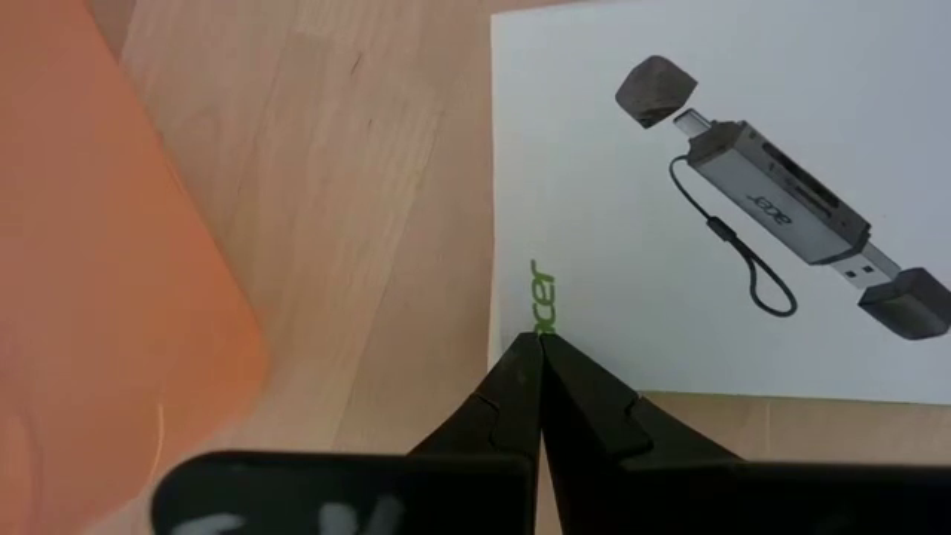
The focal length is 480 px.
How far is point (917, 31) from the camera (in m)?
0.092
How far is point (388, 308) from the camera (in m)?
0.118
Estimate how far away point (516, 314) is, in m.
0.101
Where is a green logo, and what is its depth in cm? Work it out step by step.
Position in the image: (543, 281)
Opposite edges: (542, 272), (545, 331)
Apparent size = sqrt((545 - 542)^2 + (331 - 272)^2) = 59 px
Real size ≈ 1.2 cm
Depth = focal length * real size / apparent size = 480 * 1.2 / 59 = 9.8 cm
